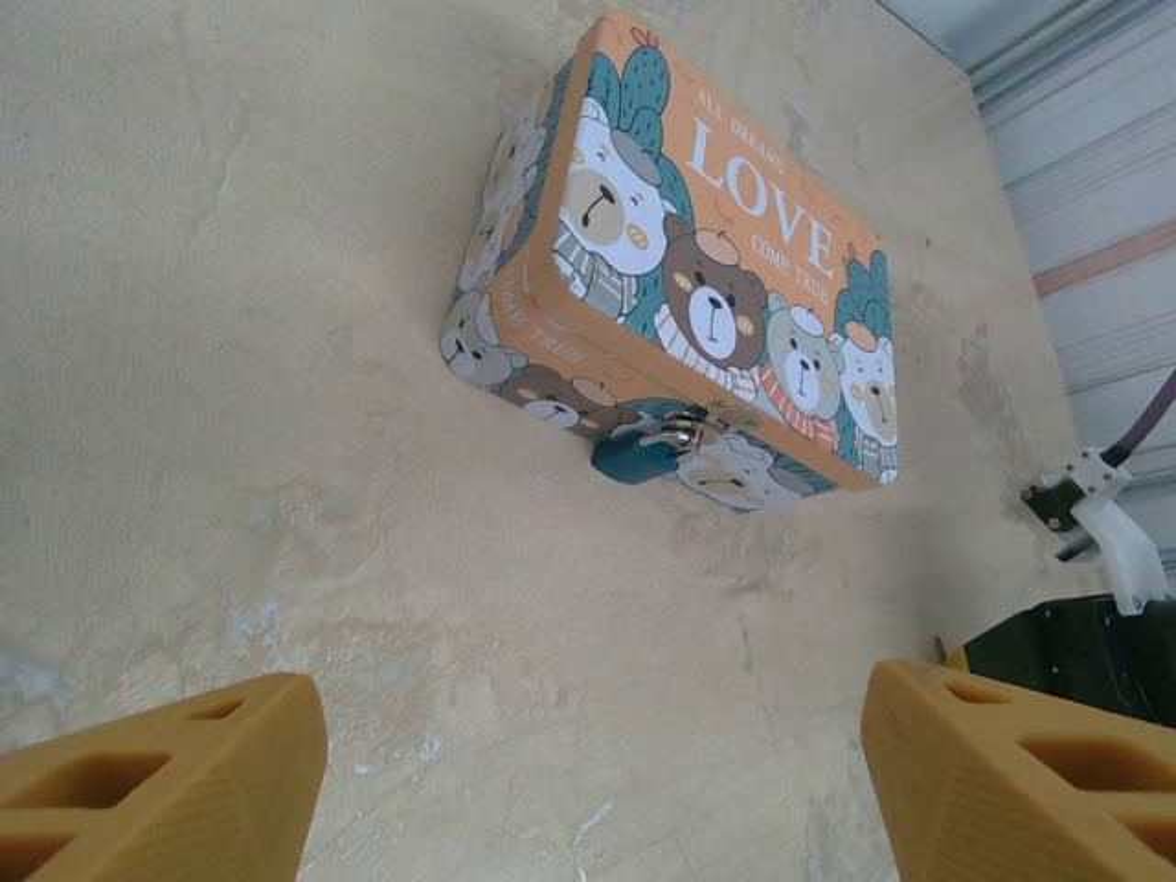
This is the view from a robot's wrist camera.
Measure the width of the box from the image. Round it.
~19 centimetres.
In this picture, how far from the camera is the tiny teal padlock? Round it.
~27 centimetres.
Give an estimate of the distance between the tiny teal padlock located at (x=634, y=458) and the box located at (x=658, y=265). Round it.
~8 centimetres.
